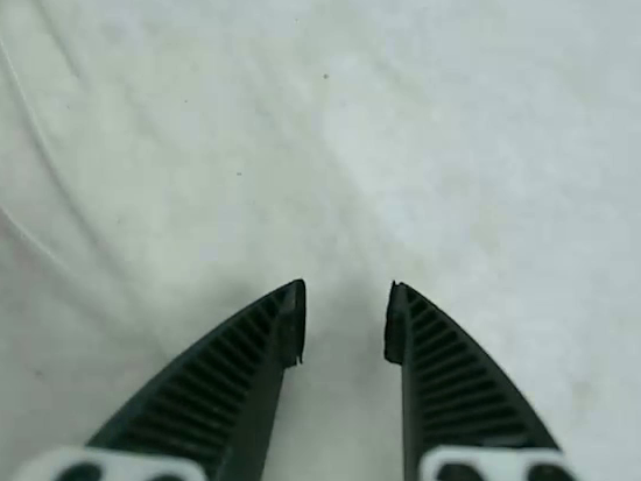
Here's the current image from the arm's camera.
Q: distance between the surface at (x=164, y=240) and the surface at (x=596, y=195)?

0.123 m.

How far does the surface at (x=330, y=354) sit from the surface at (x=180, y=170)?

0.069 m.

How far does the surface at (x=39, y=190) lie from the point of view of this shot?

0.159 m.

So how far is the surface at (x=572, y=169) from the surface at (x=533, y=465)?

0.098 m.

